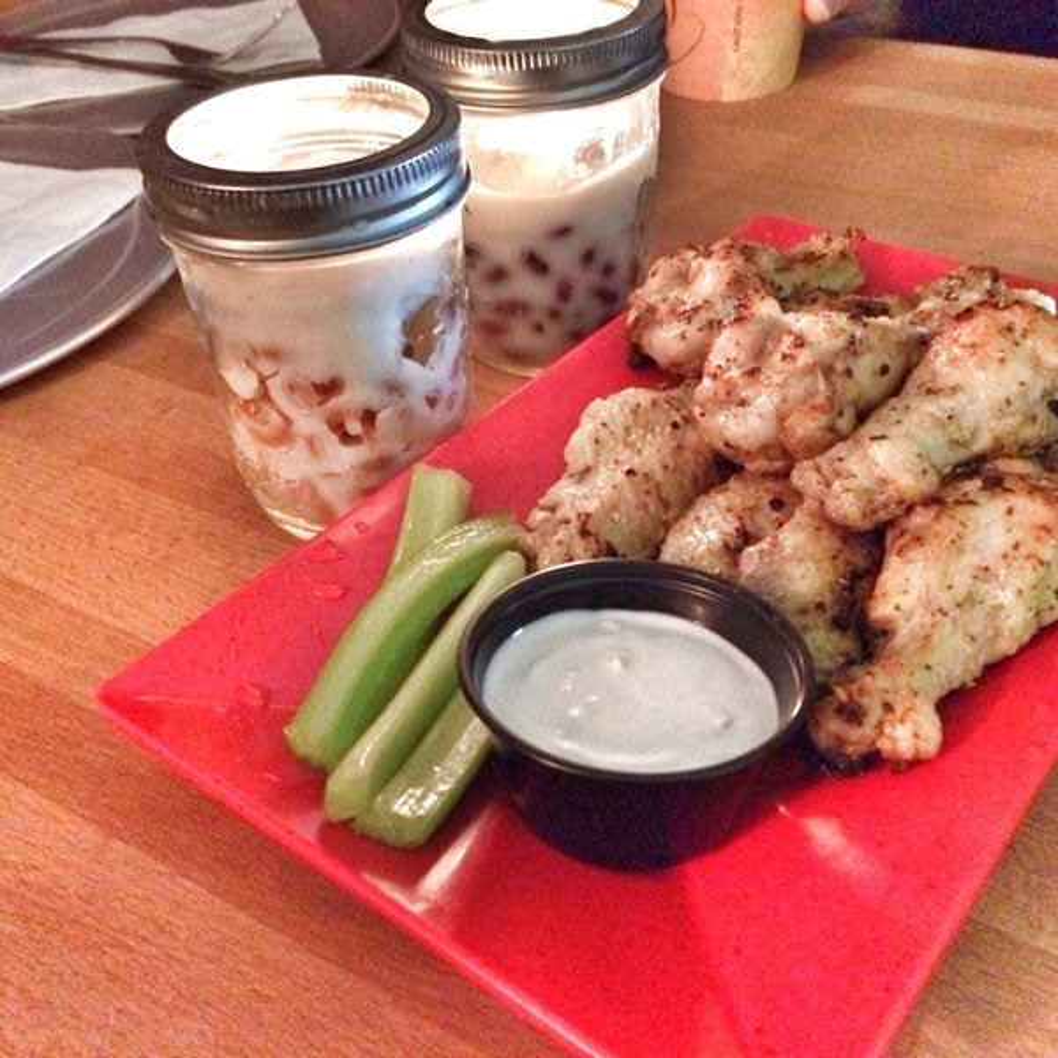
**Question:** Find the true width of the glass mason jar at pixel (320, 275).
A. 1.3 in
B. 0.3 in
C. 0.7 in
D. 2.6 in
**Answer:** D.

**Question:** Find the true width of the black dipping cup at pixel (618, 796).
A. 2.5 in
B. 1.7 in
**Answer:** A.

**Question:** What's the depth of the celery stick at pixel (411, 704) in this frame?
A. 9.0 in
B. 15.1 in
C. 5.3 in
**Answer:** B.

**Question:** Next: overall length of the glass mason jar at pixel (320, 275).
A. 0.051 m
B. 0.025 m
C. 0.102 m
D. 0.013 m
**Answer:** C.

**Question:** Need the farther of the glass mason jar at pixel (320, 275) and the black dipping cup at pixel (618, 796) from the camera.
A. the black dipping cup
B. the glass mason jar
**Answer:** B.

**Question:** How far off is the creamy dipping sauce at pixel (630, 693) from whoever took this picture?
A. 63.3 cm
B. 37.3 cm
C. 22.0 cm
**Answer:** B.

